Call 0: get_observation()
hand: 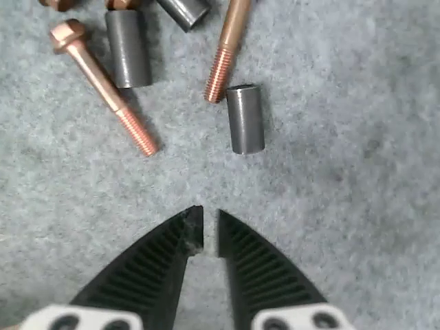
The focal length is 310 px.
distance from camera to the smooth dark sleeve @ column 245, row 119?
~6.2 inches

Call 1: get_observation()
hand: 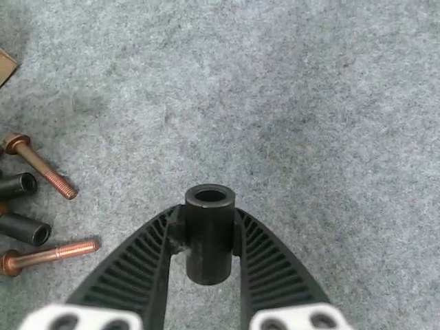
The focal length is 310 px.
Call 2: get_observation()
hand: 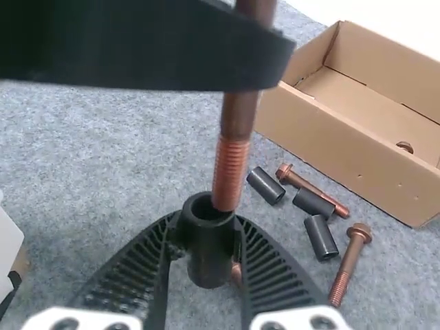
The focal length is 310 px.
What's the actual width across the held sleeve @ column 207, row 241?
~0.9 inches

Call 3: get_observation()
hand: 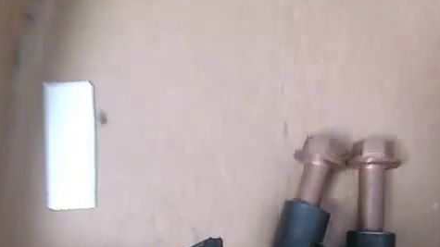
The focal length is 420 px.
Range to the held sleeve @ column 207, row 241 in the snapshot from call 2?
~4.4 inches

